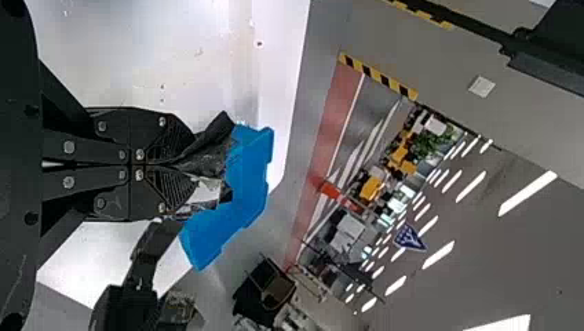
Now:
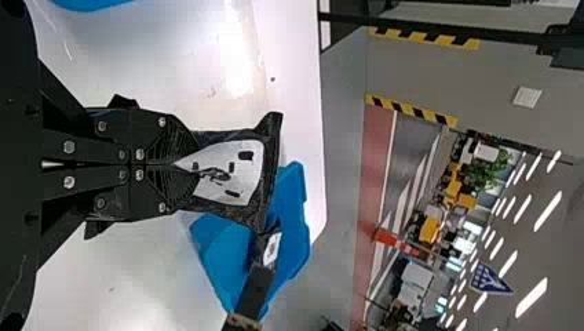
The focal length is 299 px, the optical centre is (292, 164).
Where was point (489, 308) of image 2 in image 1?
[404, 259]
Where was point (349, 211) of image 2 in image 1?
[301, 162]
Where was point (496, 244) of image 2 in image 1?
[423, 208]
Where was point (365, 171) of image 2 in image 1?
[324, 129]
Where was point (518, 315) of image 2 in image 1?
[425, 267]
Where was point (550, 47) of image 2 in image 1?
[511, 48]
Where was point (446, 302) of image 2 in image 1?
[371, 251]
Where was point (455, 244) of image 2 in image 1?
[389, 204]
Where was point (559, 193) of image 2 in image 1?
[484, 173]
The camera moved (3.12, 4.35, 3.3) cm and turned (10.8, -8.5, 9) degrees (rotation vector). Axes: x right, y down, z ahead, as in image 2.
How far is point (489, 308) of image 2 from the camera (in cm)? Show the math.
Same point in image 1: (404, 259)
Lens distortion: small
Without the rotation = (404, 259) rotated by (-10.8, 8.5, -9) degrees = (491, 310)
Shift in x = 491 - 489 = 2 px, too small to triangulate
Depth by eye ≈ 550.9 cm
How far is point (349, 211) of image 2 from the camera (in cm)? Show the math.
Same point in image 1: (301, 162)
Lens distortion: small
Without the rotation = (301, 162) rotated by (-10.8, 8.5, -9) degrees = (350, 214)
Shift in y = 214 - 211 = 3 px, too small to triangulate
Depth by eye ≈ 352.0 cm
